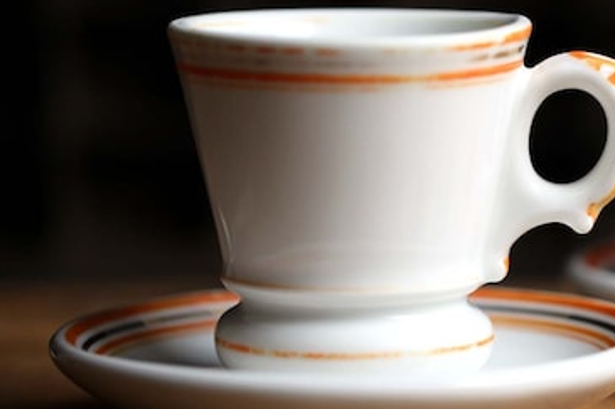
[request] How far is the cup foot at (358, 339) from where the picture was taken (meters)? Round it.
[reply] approximately 0.58m
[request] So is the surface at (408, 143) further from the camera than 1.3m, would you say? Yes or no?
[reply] no
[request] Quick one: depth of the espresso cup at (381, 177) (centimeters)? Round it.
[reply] approximately 57cm
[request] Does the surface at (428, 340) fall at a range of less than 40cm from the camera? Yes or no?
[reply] no
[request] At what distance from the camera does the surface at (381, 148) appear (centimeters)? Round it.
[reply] approximately 57cm
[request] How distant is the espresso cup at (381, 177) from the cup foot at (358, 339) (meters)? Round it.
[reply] approximately 0.03m
